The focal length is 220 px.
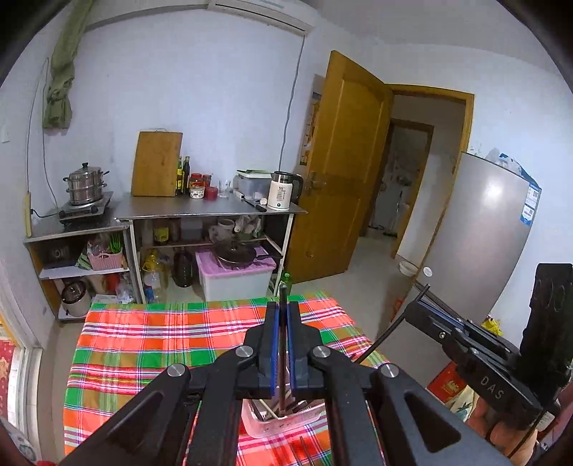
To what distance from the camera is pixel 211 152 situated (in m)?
1.414

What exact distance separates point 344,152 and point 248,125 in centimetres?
76.6

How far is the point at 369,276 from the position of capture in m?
2.354

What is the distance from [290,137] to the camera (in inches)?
65.20

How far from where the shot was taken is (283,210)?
1.390 meters

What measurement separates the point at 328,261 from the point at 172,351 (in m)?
1.821

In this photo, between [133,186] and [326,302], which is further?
[133,186]

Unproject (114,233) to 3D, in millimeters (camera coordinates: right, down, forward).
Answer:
(-941, -97, 955)

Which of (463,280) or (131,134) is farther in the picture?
(131,134)

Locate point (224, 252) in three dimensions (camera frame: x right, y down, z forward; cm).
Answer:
(-39.5, 1.5, 143.0)

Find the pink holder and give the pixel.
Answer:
[283,425]

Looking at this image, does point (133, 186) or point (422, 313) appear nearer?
point (422, 313)

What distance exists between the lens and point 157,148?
3.826 ft

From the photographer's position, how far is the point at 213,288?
4.620 feet

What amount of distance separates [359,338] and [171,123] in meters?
1.592

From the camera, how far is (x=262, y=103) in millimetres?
1398

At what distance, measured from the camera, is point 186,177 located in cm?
136.1

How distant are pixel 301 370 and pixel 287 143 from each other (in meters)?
1.852
